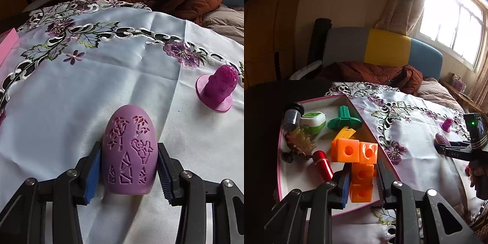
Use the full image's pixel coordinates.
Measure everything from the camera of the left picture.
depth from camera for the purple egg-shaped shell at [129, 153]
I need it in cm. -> 9.7 cm.
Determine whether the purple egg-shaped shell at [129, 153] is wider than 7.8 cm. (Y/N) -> N.
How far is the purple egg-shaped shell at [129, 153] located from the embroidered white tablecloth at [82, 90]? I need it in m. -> 0.088 m.
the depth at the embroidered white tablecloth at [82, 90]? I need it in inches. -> 5.9 in.
